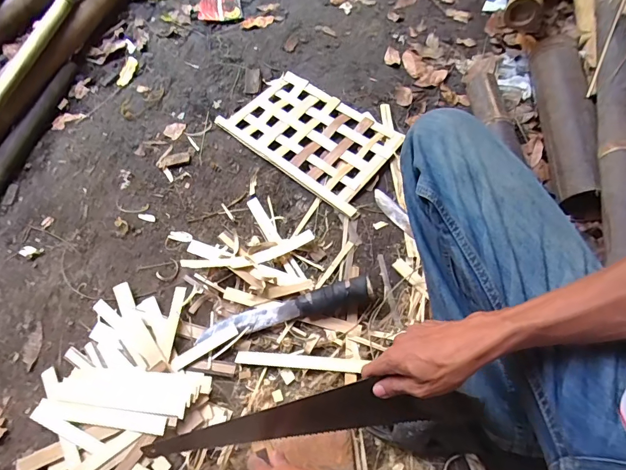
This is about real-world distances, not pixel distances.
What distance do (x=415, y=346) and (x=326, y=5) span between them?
1.031 meters

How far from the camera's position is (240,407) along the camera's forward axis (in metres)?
0.624

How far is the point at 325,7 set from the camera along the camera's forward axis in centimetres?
110.7

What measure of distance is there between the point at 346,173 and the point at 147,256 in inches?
16.86

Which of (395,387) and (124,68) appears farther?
(124,68)

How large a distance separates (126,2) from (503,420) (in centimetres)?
131.1

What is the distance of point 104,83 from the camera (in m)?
0.997

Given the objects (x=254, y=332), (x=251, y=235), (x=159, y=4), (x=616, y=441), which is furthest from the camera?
(x=159, y=4)

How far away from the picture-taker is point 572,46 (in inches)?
33.81

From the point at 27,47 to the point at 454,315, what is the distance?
1.063m

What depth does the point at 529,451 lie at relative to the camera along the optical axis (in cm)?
48.5

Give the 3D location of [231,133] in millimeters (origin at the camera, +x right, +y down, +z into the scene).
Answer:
(-182, -227, 882)

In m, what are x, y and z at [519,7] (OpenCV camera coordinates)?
(0.422, -0.466, 0.810)

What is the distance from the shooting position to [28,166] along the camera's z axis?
2.870 feet

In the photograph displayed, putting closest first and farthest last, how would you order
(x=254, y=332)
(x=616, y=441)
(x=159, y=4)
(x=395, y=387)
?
1. (x=616, y=441)
2. (x=395, y=387)
3. (x=254, y=332)
4. (x=159, y=4)

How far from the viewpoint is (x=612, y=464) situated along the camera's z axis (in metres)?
0.339

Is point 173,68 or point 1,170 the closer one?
point 1,170

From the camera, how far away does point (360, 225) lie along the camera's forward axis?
0.767m

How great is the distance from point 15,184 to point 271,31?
720 millimetres

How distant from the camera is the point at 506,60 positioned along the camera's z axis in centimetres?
94.6

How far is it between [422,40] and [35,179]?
3.202ft

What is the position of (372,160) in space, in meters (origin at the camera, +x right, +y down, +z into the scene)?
(0.124, -0.156, 0.824)

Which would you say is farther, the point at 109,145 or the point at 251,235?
the point at 109,145
